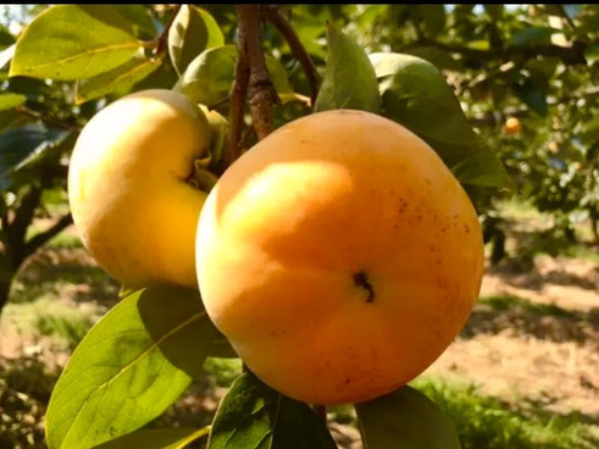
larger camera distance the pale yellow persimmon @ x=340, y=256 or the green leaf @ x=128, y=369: green leaf
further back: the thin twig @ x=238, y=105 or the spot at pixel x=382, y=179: thin twig @ x=238, y=105
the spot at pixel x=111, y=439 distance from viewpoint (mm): 367
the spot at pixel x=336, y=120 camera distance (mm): 315
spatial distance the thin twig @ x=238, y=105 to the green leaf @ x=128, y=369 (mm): 87
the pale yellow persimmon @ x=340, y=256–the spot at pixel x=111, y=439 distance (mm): 109
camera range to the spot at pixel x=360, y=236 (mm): 300
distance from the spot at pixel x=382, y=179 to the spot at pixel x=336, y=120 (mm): 23
